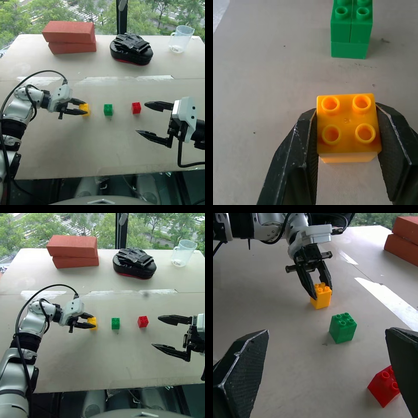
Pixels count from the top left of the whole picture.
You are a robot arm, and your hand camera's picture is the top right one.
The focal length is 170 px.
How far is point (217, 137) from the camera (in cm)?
12.2
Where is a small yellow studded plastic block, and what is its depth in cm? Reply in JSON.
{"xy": [348, 127], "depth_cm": 8.7}
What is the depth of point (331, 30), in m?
0.128
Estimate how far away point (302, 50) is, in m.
0.154
